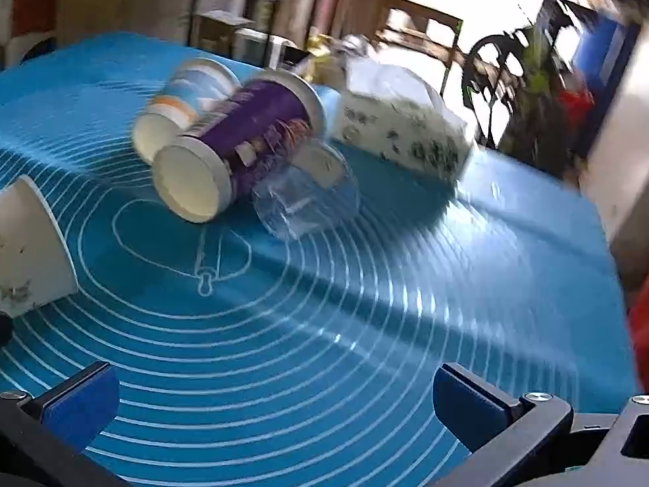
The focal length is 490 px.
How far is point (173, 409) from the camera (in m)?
0.210
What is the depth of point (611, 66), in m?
1.505
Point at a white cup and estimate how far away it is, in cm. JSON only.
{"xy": [1, 256], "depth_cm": 19.5}
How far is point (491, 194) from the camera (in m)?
0.432
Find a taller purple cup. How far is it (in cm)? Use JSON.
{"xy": [213, 164], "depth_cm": 28.0}
